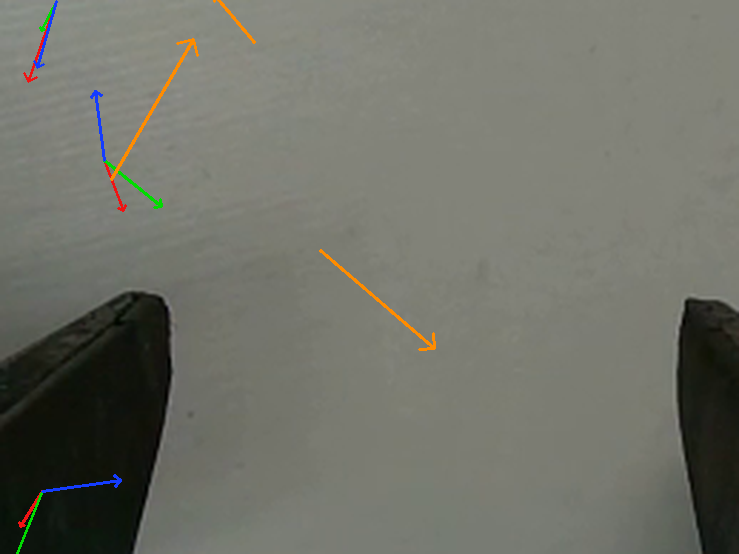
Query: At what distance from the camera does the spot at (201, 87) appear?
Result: ~0.293m.
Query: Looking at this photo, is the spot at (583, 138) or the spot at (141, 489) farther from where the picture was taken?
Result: The spot at (583, 138).
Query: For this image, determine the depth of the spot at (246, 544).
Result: ~0.338m.
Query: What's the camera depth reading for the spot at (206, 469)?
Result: ~0.325m.
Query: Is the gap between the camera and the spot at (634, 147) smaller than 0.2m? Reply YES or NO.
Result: NO.
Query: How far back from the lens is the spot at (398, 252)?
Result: ~0.334m.
